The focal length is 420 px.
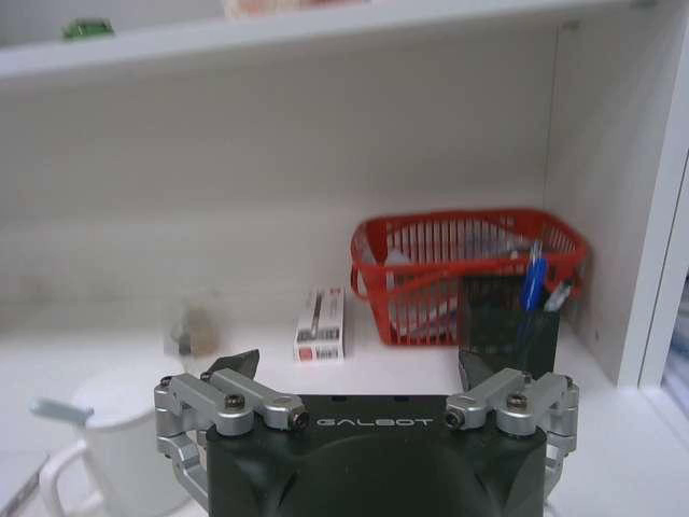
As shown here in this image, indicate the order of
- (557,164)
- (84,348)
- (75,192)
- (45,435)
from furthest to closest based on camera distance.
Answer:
1. (75,192)
2. (84,348)
3. (557,164)
4. (45,435)

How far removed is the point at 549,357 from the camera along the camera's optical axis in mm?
358

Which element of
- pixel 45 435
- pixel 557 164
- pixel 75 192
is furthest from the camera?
pixel 75 192

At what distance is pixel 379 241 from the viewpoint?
1.946 ft

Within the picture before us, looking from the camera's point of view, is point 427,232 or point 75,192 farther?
point 75,192

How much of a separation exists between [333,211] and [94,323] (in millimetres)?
398

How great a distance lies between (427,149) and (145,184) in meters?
0.412

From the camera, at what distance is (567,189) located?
488 mm

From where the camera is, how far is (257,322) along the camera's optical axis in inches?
23.03

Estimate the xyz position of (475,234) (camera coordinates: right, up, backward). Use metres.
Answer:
(0.189, 0.038, -0.583)

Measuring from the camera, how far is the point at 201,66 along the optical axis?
44.6 cm

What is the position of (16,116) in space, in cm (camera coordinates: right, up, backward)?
(-46.6, 21.0, -60.3)

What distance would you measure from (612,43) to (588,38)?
0.170ft

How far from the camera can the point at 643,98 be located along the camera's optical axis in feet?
1.094

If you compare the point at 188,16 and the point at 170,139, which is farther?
the point at 170,139

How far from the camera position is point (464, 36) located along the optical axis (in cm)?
43.0

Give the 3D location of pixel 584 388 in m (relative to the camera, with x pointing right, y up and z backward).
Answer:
(0.237, -0.122, -0.404)

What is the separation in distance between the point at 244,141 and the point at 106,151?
0.692 feet

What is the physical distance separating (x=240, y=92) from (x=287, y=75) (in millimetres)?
68

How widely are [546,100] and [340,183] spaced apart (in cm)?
28.1

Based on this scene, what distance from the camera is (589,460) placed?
0.331 meters

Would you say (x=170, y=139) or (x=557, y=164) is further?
(x=170, y=139)

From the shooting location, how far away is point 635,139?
34.7 cm
